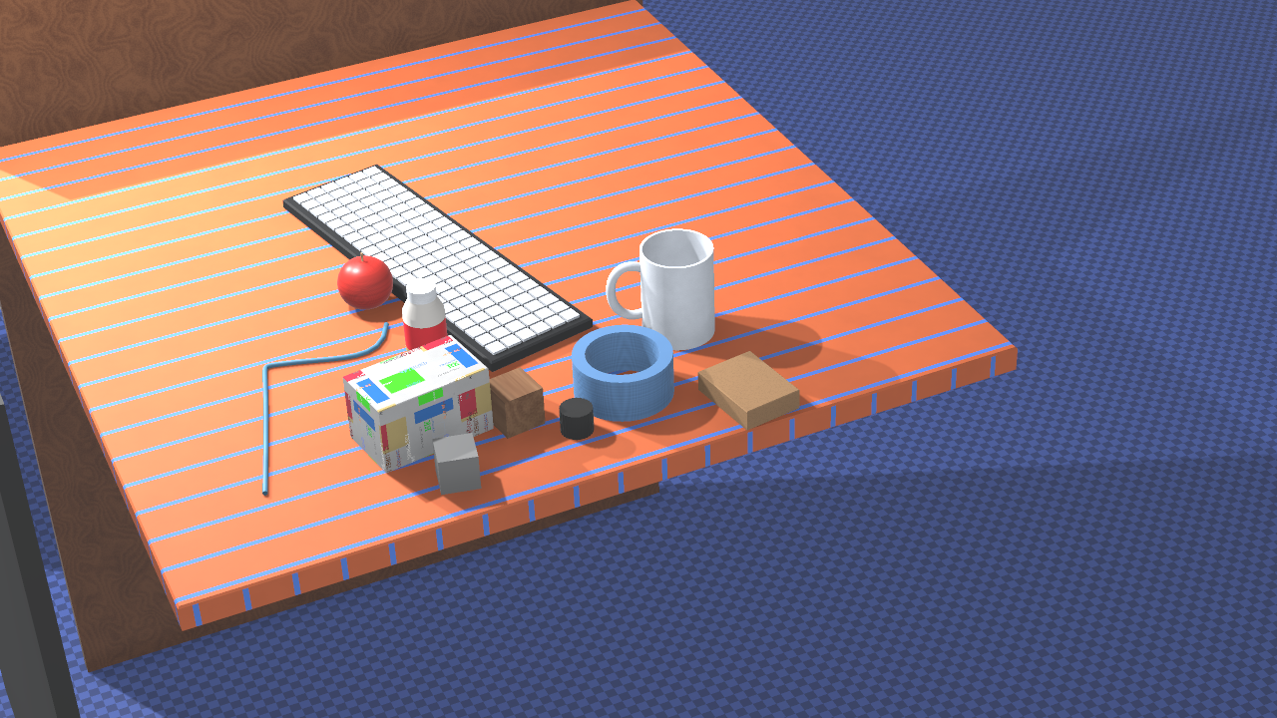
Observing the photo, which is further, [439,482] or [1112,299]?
[1112,299]

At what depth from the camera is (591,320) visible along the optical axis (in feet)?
7.696

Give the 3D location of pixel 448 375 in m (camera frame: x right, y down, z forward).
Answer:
(-0.186, 0.016, 2.160)

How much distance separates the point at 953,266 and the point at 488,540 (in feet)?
3.644

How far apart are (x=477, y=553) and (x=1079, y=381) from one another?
107.5cm

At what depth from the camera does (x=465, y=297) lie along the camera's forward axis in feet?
7.824

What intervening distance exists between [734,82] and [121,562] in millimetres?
1978

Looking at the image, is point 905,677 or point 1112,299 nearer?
point 905,677

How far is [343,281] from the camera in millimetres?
2368

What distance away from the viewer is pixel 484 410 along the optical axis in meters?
2.191

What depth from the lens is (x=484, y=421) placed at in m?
2.198

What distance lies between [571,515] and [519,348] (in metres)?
1.175

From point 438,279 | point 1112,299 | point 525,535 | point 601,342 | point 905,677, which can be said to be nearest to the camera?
point 601,342

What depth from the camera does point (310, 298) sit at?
2.419 m

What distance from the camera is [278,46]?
281.6cm

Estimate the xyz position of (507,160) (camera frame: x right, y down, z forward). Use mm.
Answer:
(-158, -240, 2657)

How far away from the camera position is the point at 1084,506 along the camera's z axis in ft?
11.295
